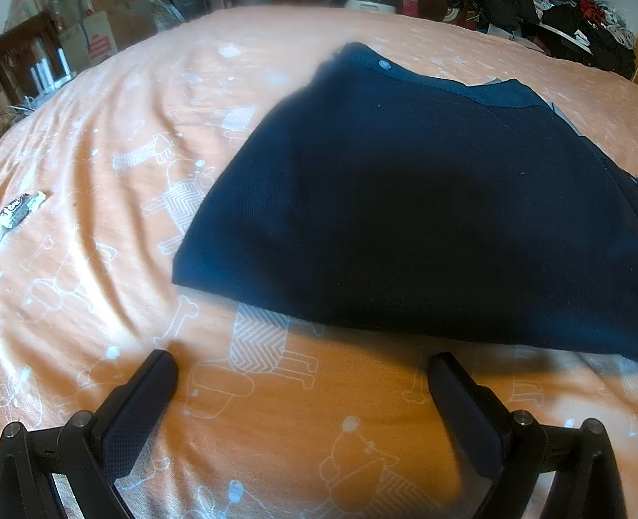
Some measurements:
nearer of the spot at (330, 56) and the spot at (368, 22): the spot at (330, 56)
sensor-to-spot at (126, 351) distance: 0.112 meters
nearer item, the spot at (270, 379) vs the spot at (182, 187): the spot at (270, 379)
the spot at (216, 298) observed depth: 0.128 meters
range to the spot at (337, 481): 0.084 meters
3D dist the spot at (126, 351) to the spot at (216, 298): 0.051 meters
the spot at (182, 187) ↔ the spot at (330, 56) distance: 0.342 meters
